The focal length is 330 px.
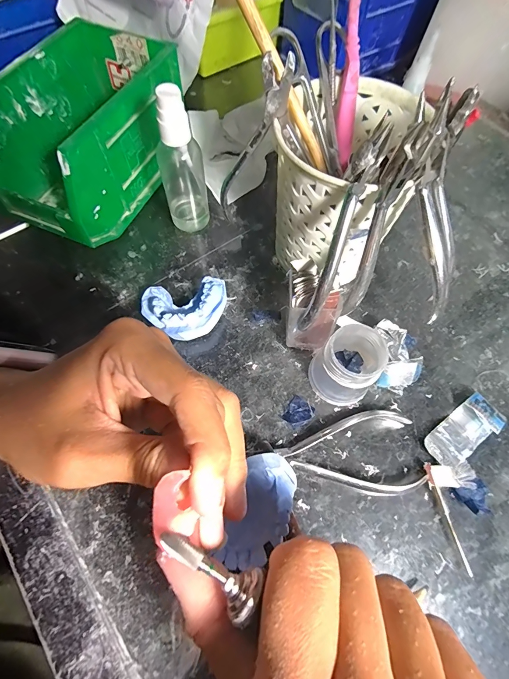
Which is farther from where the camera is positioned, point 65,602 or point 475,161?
point 475,161

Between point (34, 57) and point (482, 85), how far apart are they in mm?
442

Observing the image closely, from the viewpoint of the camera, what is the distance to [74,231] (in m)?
0.254

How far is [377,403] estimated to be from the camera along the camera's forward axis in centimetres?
23.8

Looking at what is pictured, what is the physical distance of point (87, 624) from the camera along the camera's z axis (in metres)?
0.182

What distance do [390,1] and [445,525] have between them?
19.54 inches

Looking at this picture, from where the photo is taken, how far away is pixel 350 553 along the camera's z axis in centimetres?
10.9

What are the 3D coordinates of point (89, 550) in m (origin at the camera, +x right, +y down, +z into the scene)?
(-0.099, 0.126, 0.194)

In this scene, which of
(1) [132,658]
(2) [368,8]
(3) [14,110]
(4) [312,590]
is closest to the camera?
(4) [312,590]

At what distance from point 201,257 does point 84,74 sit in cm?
20.2

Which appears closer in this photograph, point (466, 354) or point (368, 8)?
point (466, 354)

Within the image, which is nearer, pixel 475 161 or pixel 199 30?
pixel 199 30

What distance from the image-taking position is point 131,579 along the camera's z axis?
0.189 metres

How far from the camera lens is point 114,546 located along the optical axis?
0.195 meters

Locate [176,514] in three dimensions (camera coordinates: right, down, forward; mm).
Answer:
(-24, 54, 100)

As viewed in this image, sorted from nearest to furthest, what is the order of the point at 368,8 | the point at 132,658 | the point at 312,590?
the point at 312,590 → the point at 132,658 → the point at 368,8

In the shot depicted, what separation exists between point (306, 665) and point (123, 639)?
0.154 meters

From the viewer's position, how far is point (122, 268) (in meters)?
0.278

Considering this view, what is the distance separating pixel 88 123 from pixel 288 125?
5.48 inches

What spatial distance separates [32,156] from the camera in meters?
0.283

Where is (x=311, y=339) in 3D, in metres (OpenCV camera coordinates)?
(0.043, 0.000, 0.243)

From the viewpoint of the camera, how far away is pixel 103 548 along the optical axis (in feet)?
0.639

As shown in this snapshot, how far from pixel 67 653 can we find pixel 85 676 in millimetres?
15
